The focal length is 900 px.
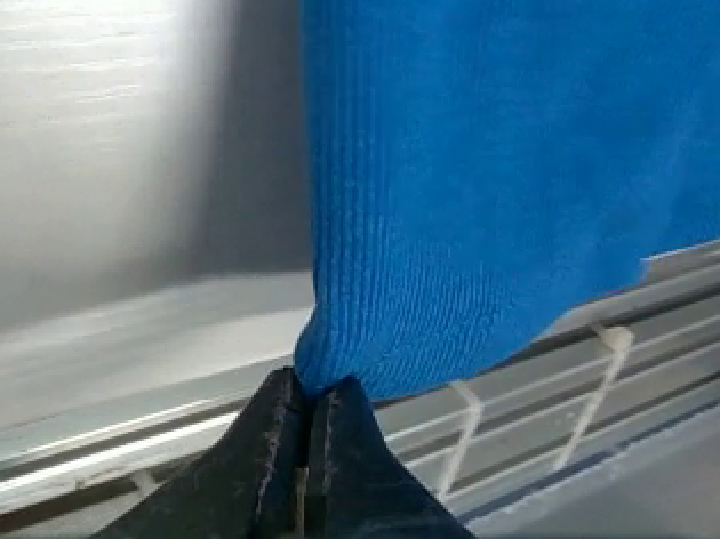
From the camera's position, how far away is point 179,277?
16.0 cm

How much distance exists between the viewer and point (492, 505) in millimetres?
329

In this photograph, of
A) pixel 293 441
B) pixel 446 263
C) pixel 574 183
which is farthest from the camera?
pixel 574 183

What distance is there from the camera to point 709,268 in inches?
12.33

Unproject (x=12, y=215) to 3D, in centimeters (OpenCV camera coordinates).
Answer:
(-5.2, -0.8, 13.3)

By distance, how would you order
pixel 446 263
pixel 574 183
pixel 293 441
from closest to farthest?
pixel 293 441 < pixel 446 263 < pixel 574 183

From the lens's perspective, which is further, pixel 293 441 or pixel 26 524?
pixel 26 524

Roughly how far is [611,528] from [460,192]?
0.316m

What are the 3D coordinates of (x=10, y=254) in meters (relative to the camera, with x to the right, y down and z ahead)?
(-0.054, -0.002, 0.137)

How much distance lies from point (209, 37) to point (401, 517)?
0.261 feet

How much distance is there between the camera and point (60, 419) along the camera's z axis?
17.1 centimetres

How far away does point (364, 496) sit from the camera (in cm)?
9.1

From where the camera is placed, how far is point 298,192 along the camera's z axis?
16.4cm

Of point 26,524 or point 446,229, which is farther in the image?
point 26,524

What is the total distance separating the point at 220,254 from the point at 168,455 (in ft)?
0.208

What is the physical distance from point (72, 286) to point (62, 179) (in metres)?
0.022

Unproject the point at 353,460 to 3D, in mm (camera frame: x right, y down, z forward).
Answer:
(-1, 22, 102)

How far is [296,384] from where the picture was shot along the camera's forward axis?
0.136 metres

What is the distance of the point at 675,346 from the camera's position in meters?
0.338

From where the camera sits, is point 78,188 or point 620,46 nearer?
point 78,188

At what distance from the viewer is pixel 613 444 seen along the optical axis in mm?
364

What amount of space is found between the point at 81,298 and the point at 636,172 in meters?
0.111

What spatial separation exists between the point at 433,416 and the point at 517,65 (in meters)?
0.130
